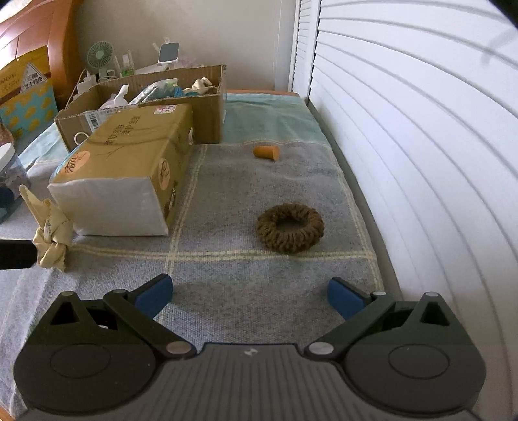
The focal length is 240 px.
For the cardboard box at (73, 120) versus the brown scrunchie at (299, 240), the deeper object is the cardboard box.
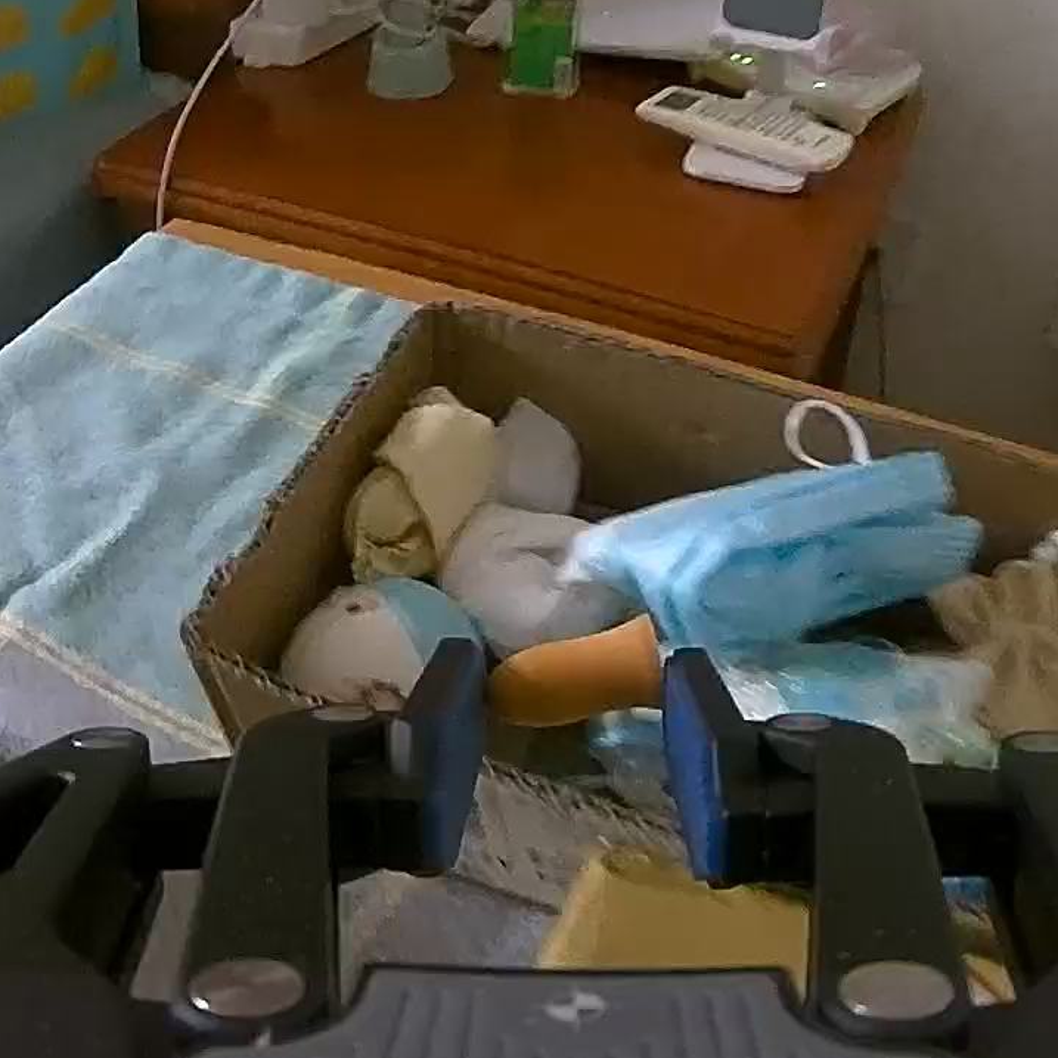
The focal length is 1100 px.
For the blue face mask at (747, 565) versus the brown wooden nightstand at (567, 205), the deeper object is the brown wooden nightstand.
